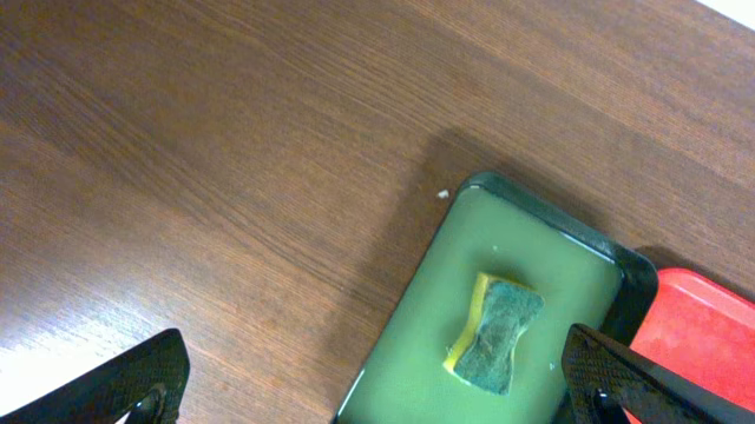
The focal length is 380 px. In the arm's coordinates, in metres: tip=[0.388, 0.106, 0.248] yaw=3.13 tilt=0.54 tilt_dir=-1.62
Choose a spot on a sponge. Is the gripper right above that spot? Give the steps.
Sponge: at (507, 305)
Going straight down, the gripper lands at: (370, 272)
Error right in the picture ≈ 0.116 m
Error up in the picture ≈ -0.026 m
Picture right, in the arm's axes = (cos(yaw), sin(yaw)) = (cos(3.13), sin(3.13)) = (-1.000, 0.012)
Picture up, in the arm's axes = (-sin(yaw), cos(yaw)) = (-0.012, -1.000)
Move = error right × picture right + error up × picture up = 0.116 × (-1.000, 0.012) + (-0.026) × (-0.012, -1.000) = (-0.116, 0.027) m
New position = tip + move = (0.388, 0.106) + (-0.116, 0.027) = (0.272, 0.133) m
Distance to move = √((-0.116)² + 0.027²) = 0.119 m
Lined up (within 0.02 m)? 0.119 ≥ 0.02, so no
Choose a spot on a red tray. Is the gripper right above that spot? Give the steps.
Red tray: at (696, 335)
Going straight down, the gripper lands at: (370, 272)
Error right in the picture ≈ 0.304 m
Error up in the picture ≈ -0.057 m
Picture right, in the arm's axes = (cos(yaw), sin(yaw)) = (cos(3.13), sin(3.13)) = (-1.000, 0.012)
Picture up, in the arm's axes = (-sin(yaw), cos(yaw)) = (-0.012, -1.000)
Move = error right × picture right + error up × picture up = 0.304 × (-1.000, 0.012) + (-0.057) × (-0.012, -1.000) = (-0.303, 0.061) m
New position = tip + move = (0.388, 0.106) + (-0.303, 0.061) = (0.085, 0.167) m
Distance to move = √((-0.303)² + 0.061²) = 0.309 m
Lined up (within 0.02 m)? 0.309 ≥ 0.02, so no
